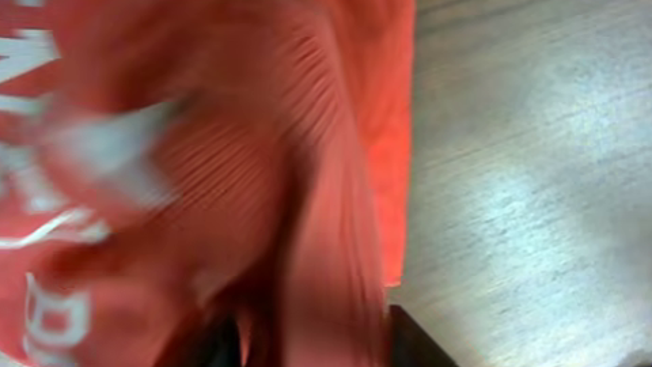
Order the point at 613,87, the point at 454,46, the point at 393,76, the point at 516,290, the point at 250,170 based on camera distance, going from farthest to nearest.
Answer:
1. the point at 516,290
2. the point at 613,87
3. the point at 454,46
4. the point at 393,76
5. the point at 250,170

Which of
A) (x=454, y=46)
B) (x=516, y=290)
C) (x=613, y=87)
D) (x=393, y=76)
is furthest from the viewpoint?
(x=516, y=290)

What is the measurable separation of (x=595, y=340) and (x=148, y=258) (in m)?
0.334

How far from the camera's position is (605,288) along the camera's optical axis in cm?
31.7

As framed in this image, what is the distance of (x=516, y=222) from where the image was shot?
0.277m

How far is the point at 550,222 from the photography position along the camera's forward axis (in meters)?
0.282

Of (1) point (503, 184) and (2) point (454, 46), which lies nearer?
(2) point (454, 46)

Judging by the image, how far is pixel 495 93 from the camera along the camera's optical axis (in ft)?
0.781

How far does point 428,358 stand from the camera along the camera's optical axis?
7.0cm

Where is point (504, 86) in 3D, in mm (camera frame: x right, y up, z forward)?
(96, 52, 238)

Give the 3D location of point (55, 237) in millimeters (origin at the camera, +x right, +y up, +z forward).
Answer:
(-100, -20, 160)

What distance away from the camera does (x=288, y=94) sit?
147mm

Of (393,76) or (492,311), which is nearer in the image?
(393,76)

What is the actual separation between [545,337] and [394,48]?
252mm

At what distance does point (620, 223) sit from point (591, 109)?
0.091 m

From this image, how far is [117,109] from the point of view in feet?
0.510

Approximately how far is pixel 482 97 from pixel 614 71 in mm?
81

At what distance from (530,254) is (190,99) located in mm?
239

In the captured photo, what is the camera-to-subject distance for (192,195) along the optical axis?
15.3 cm

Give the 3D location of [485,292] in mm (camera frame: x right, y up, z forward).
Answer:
(105, -72, 295)

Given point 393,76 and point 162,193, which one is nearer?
point 162,193

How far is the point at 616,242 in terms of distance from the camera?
0.989ft

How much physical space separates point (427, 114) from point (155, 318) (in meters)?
0.162
